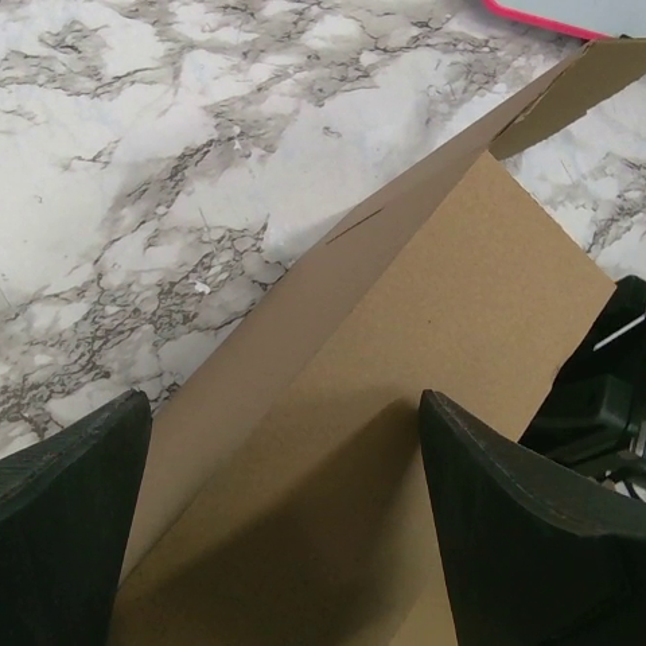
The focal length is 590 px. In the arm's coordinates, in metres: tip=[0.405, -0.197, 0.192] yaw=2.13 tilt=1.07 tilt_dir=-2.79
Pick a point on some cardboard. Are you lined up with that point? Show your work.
Cardboard: pixel (446, 295)
Spot straight below the gripper: (282, 403)
Offset right in the image ≈ 0.042 m
Offset up in the image ≈ 0.029 m
Image right, in the arm's axes = (cos(yaw), sin(yaw)) = (cos(2.13), sin(2.13)) = (-0.531, 0.848)
Image up, in the arm's axes = (-sin(yaw), cos(yaw)) = (-0.848, -0.531)
Move = offset right × image right + offset up × image up = 0.042 × (-0.531, 0.848) + 0.029 × (-0.848, -0.531) = (-0.047, 0.020) m
Target = tip + move = (0.405, -0.197) + (-0.047, 0.020) = (0.358, -0.177) m
Length of the move = √((-0.047)² + 0.020²) = 0.051 m
Lined up (within 0.02 m)? 0.051 ≥ 0.02, so no
